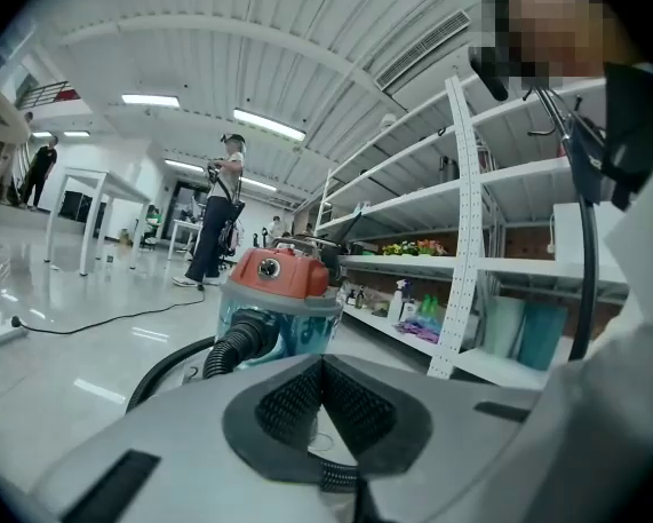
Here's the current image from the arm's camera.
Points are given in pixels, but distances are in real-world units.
A straight line from the point at [466, 318] to the point at [436, 208] would be 78.3 cm long.
From the lens, the point at [341, 338] is about 114.2 cm away.
The camera sees the point at [466, 318] at a depth of 61.6 cm.
As the crow flies, the point at [291, 207] to the point at [277, 324] is 602.1 cm.
For the point at [277, 324] versus the point at [291, 207], closer to the camera is the point at [277, 324].
Between the point at [446, 199] and the point at [383, 306], the one that comes first in depth is the point at [446, 199].
The point at [436, 208] lies at roughly 107.7 cm from the camera.
